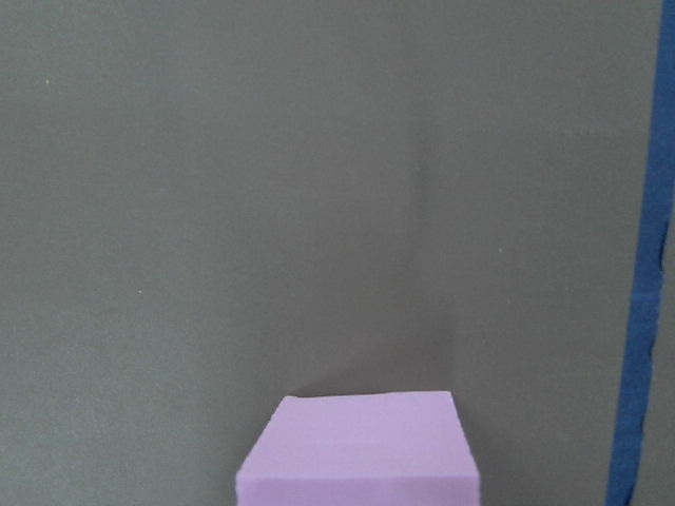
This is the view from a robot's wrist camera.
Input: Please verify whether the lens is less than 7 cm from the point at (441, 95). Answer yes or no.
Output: no
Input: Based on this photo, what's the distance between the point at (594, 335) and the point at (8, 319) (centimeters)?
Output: roughly 22.5 cm
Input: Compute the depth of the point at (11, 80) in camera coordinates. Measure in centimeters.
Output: roughly 19.0 cm
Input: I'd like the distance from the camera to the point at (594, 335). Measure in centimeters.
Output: roughly 17.2 cm
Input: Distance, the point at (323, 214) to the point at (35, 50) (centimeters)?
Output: roughly 12.9 cm
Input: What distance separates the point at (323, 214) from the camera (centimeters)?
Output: roughly 17.8 cm
